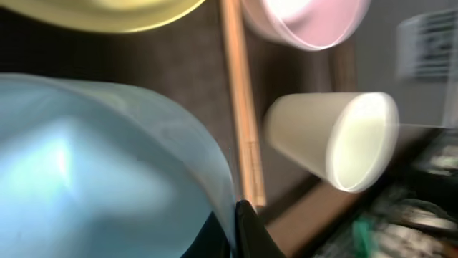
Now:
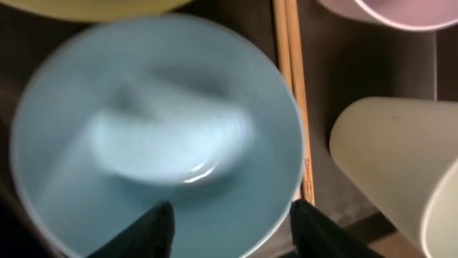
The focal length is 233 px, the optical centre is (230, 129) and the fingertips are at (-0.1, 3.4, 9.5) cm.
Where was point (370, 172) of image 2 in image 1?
[297, 139]
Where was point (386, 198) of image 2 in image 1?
[307, 154]
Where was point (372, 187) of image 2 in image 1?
[300, 150]
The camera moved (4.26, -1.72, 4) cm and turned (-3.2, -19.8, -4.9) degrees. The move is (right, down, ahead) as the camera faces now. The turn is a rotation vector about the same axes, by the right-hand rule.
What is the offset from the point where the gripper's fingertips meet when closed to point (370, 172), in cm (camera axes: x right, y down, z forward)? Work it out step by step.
Match in image 1: (297, 139)
Lens distortion: small
Without the rotation = (297, 139) rotated by (3.2, 19.8, 4.9) degrees = (397, 137)
Disparity in y = 137 - 172 = -35 px
Pixels from centre = 137 - 129 = 8 px
Depth = (focal length * move down - pixels from centre * move ahead) / disparity = (233 * (-1.72) - 8 * 4) / (-35) = (-400.76 - 32) / (-35) = -432.76 / (-35) = 12.4 cm
Right of the camera = (x - centre x) * depth / focal length = (370 - 230) * 12.4 / 233 = 7.5 cm
Down from the camera = (y - centre y) * depth / focal length = (172 - 129) * 12.4 / 233 = 2.3 cm
Offset = (right, down, depth) - fingertips = (7.5, 2.3, 12.4) - (-0.1, 3.4, 9.5) = (7.6, -1.1, 2.9) cm
If I closed now, would that point be between the fingertips? no
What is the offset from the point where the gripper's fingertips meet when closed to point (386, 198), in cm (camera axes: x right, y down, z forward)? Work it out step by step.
Match in image 1: (307, 154)
Lens distortion: small
Without the rotation = (307, 154) rotated by (3.2, 19.8, 4.9) degrees = (409, 156)
Disparity in y = 156 - 198 = -42 px
Pixels from centre = 156 - 129 = 27 px
Depth = (focal length * move down - pixels from centre * move ahead) / disparity = (233 * (-1.72) - 27 * 4) / (-42) = (-400.76 - 108) / (-42) = -508.76 / (-42) = 12.1 cm
Right of the camera = (x - centre x) * depth / focal length = (386 - 230) * 12.1 / 233 = 8.1 cm
Down from the camera = (y - centre y) * depth / focal length = (198 - 129) * 12.1 / 233 = 3.6 cm
Offset = (right, down, depth) - fingertips = (8.1, 3.6, 12.1) - (-0.1, 3.4, 9.5) = (8.2, 0.2, 2.6) cm
If I closed now, would that point be between the fingertips? no
